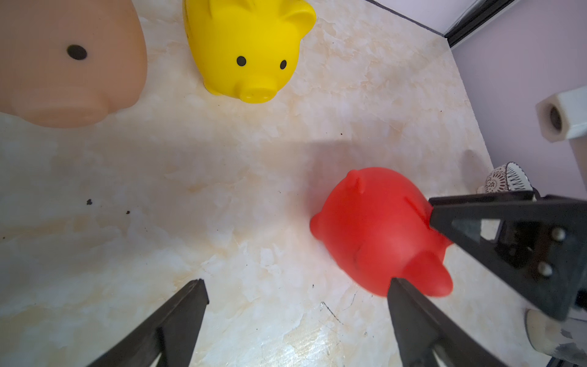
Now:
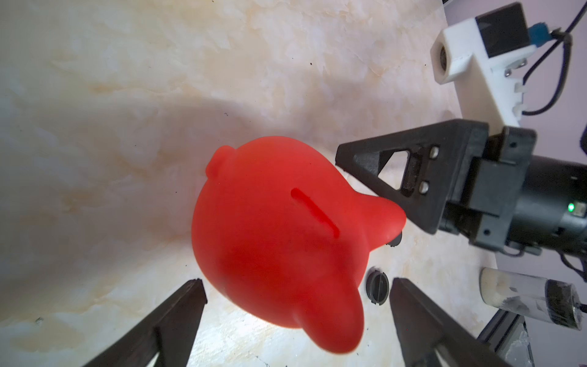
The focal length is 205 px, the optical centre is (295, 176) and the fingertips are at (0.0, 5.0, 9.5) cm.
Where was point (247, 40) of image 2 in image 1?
[291, 126]
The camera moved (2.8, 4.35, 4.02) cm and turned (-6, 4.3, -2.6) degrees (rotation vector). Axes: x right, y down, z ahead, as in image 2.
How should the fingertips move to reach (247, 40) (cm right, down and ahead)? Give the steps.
Same point in image 1: (291, 126)
Lens distortion: small, but non-square pixels can throw off triangulation
Estimated depth: about 20.9 cm
Right of the camera: about -4.9 cm
Down from the camera: about -13.0 cm
From the fingertips = (right, down, depth) - fingertips = (-4.9, -13.0, 20.9) - (0.0, 5.0, 9.5) = (-4.9, -18.0, 11.4) cm
Is that point where the fingertips would close? no
